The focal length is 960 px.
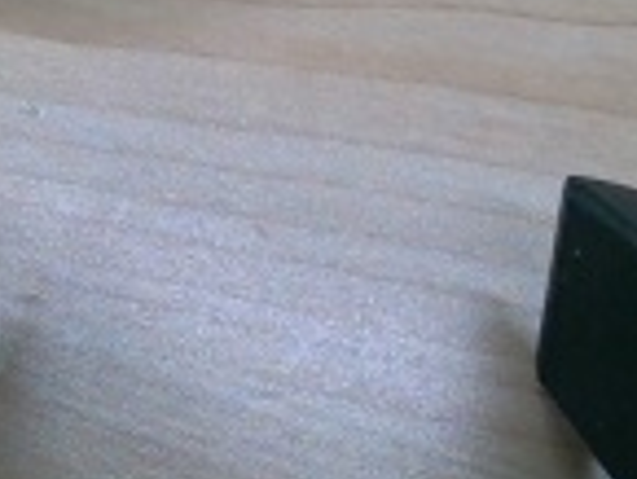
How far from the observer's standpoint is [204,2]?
0.131 meters

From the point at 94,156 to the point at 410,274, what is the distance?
41 mm

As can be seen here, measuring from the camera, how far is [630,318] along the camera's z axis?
0.277 feet

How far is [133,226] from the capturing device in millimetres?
114

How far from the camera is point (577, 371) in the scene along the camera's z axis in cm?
9.2

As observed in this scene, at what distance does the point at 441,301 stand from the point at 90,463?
4.4 cm

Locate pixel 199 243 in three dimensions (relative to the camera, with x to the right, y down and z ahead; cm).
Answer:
(-1.4, 0.0, 11.4)

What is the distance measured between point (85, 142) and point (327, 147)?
0.031 metres

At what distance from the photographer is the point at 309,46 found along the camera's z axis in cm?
12.9

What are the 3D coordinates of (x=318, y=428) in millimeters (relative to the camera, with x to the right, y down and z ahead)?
(0, 20, 105)

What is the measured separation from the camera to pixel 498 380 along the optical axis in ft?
0.363

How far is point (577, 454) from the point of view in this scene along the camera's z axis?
108 mm

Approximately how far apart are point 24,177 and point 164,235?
0.019m

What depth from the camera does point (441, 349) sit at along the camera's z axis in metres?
0.111

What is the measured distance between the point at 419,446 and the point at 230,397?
2.1cm

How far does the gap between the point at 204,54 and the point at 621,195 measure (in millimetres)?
59

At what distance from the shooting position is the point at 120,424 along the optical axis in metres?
0.103

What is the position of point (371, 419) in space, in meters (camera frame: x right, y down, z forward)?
(0.005, 0.020, 0.106)
